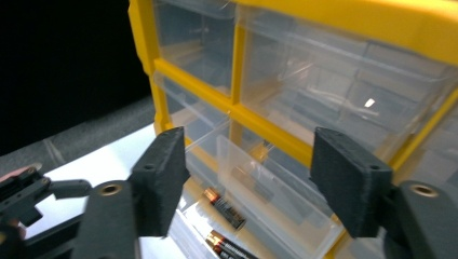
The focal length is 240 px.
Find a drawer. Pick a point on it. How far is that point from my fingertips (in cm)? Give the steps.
Where the fingertips would meet: pixel (247, 143), depth ≈ 11.2 cm
Drawer: pixel (329, 79), depth ≈ 13.3 cm
Forward = object depth - fingertip depth = 13.3 - 11.2 = 2.1 cm
Right of the fingertips ≈ 4.9 cm
Down from the fingertips ≈ -3.5 cm
Straight-line distance = sqrt(forward^2 + right^2 + down^2) = sqrt(2.1^2 + 4.9^2 + (-3.5)^2) = 6.4 cm
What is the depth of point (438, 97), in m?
0.098
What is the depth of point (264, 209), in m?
0.207
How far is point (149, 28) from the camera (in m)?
0.239
